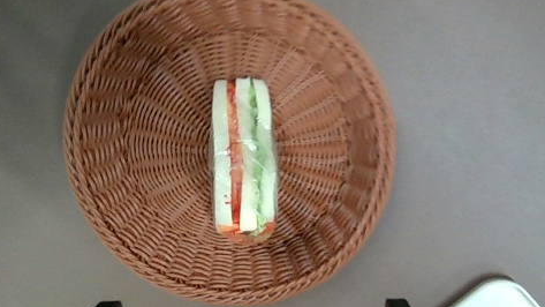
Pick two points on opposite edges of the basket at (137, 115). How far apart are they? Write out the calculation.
Physical size ≈ 28.9 cm
Edges: (65, 141), (394, 141)
Size in the image = 394 - 65 = 329 px
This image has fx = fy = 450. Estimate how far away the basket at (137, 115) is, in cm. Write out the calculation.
Depth = focal length × physical size / size in the image = 450 × 28.9 / 329 = 39.5 cm
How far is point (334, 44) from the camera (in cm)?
37.1
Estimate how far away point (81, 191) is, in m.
0.40
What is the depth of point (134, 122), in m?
0.43
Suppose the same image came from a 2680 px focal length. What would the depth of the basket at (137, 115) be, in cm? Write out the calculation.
Depth = focal length × physical size / size in the image = 2680 × 28.9 / 329 = 235.4 cm
